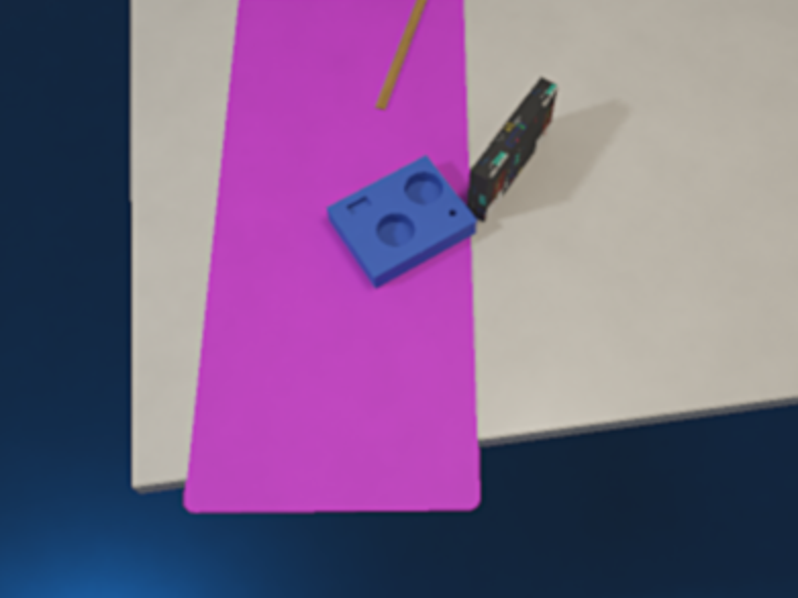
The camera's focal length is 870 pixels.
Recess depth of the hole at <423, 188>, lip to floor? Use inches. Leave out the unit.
0.7
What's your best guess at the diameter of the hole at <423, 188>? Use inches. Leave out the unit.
1.7
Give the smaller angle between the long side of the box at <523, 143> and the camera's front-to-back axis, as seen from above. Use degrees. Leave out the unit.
38
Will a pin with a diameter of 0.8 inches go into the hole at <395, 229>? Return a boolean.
True
